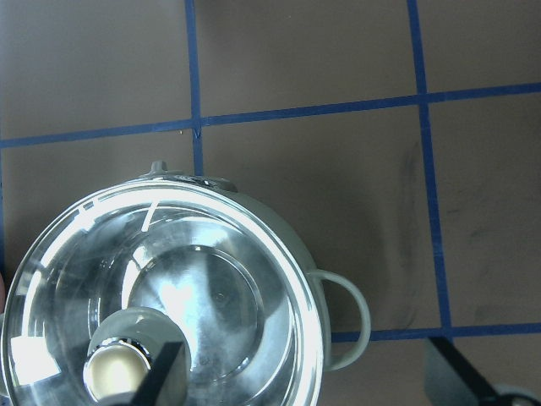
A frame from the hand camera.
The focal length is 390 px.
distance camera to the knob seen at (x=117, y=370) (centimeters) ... 22.1
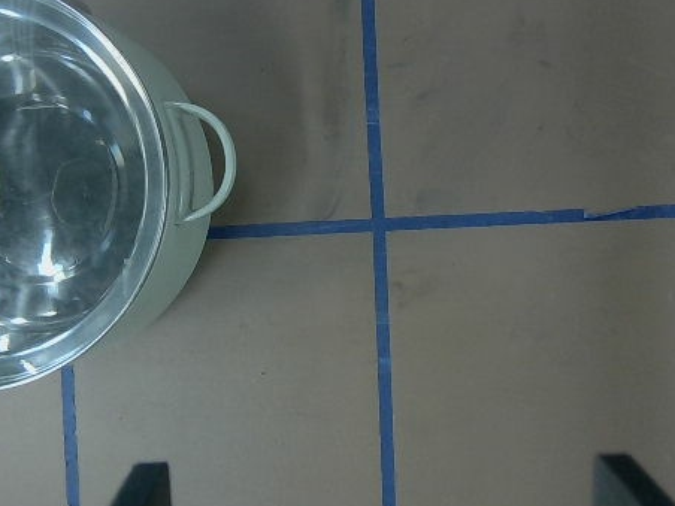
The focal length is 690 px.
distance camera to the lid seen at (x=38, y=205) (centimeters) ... 43.3
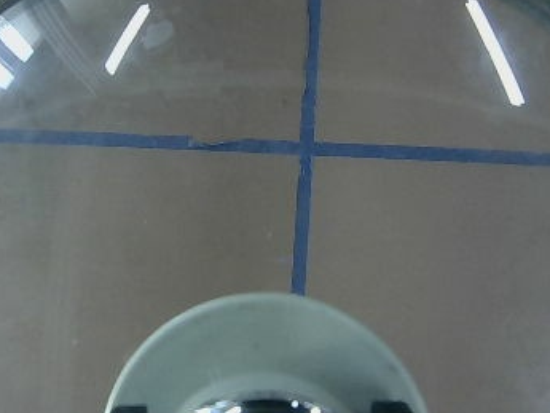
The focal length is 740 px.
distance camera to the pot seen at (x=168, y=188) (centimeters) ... 52.5
